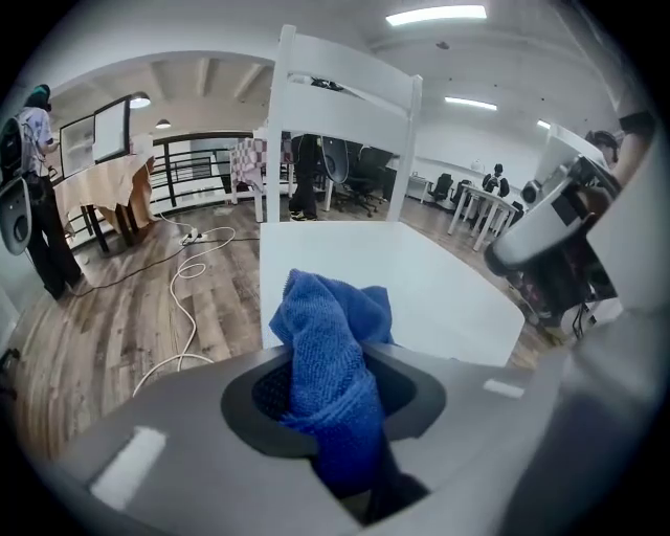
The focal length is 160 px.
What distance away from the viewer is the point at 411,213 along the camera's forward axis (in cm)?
286.1

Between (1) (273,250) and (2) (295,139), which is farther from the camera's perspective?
(2) (295,139)

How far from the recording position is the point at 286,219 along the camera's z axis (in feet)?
5.241

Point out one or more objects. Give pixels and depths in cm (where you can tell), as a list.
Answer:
- blue cloth [330,367]
- seat [419,294]: 20.1 cm

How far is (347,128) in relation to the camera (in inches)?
10.57

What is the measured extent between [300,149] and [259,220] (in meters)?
0.762

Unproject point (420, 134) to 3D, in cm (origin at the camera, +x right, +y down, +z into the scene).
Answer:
(303.2, -437.5, 400.9)

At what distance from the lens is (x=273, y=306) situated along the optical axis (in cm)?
15.5

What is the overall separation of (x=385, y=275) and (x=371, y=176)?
7.236 ft

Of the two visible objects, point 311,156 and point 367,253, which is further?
point 311,156

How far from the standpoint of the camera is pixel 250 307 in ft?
2.106

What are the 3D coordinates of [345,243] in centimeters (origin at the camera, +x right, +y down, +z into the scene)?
(2.9, -3.8, 29.0)

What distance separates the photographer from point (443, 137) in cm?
352.3

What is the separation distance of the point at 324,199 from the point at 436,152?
456.8 centimetres

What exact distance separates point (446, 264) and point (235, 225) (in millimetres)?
1591

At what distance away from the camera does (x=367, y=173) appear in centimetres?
203.2

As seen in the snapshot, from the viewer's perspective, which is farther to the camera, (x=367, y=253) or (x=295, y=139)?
(x=295, y=139)

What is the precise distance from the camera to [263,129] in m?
1.355
